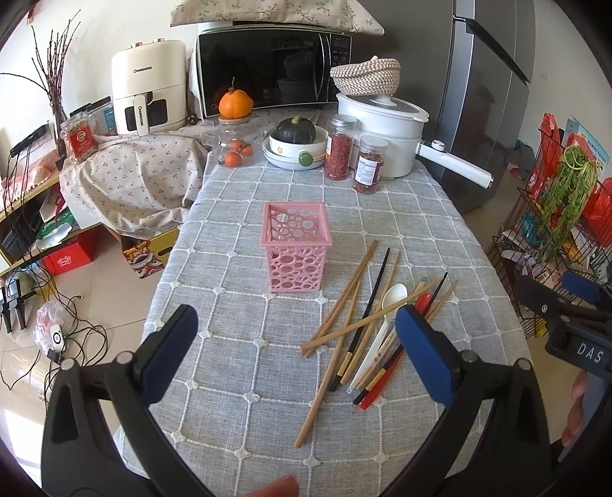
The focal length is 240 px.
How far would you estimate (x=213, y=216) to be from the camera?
0.423 m

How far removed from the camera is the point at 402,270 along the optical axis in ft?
1.129

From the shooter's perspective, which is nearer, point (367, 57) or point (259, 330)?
point (259, 330)

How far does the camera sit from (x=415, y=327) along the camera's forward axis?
0.085 m

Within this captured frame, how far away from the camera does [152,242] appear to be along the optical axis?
2.062 feet

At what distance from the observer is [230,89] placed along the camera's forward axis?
1.457 ft

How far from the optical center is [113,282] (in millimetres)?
653

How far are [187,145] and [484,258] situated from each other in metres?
0.756

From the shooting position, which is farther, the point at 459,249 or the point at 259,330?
the point at 459,249

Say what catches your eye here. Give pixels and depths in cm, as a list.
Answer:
- grey checked cloth (248, 382): 22.5 cm
- glossy pale tiled floor (95, 290): 61.7 cm

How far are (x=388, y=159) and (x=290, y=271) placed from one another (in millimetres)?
371

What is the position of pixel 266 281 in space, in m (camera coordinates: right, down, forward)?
(-0.041, 0.057, 0.329)

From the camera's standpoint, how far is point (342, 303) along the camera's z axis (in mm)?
298

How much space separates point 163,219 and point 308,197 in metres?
0.464

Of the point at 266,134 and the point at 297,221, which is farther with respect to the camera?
the point at 266,134

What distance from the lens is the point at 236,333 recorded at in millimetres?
270

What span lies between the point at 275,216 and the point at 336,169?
0.268 metres

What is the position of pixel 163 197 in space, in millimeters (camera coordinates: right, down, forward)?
(-396, -129, 618)
